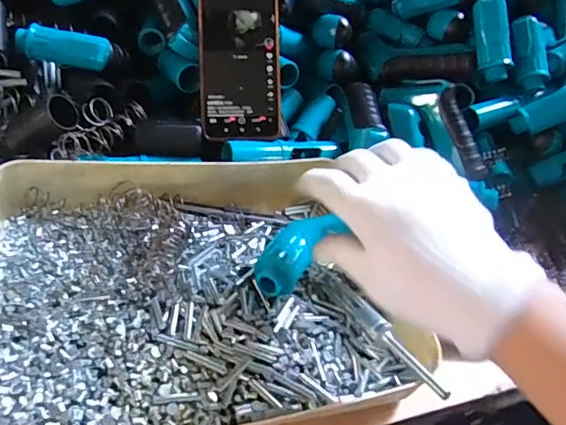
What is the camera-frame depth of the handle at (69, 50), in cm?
44.7
